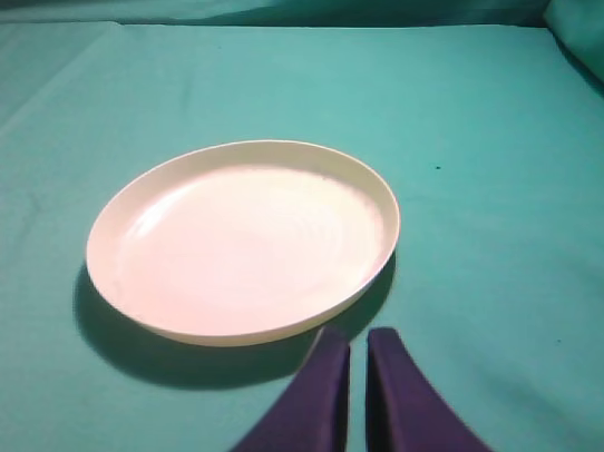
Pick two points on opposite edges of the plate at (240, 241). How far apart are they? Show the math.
True span ≈ 17.9 cm
Opposite edges: (87, 269), (400, 217)
Span in pixels = √((400 − 87)² + (269 − 217)²) = 317 px
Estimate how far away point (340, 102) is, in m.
0.514
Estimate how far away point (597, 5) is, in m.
0.540
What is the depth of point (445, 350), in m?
0.284
